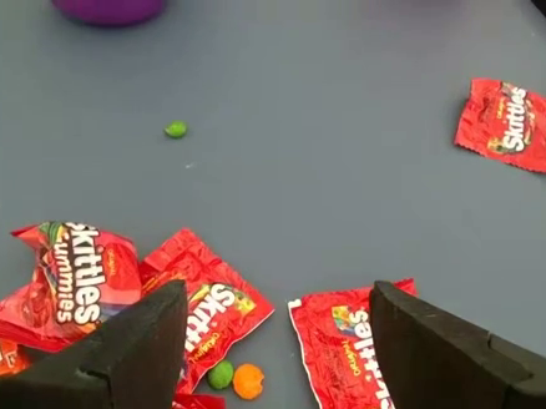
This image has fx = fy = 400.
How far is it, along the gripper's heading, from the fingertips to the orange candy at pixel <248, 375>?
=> 6.7 cm
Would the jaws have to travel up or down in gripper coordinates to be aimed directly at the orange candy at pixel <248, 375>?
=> Down
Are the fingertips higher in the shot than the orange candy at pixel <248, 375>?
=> Yes
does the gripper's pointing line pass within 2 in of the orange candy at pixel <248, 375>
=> No
